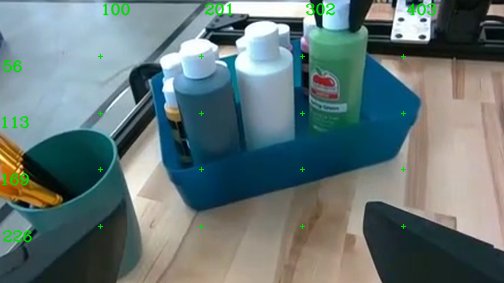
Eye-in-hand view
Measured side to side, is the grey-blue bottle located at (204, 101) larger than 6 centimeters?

No.

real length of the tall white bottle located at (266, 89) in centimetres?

11.1 centimeters.

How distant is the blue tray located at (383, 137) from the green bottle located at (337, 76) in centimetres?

8.3 centimeters.

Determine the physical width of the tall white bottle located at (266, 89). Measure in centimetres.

4.6 centimeters.

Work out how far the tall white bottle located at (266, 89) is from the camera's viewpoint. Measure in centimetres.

31.2 centimeters.

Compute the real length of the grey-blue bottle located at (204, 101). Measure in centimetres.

10.4 centimeters.

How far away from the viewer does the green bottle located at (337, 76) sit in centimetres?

32.7 centimeters.

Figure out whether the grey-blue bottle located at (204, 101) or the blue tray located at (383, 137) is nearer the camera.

The grey-blue bottle.

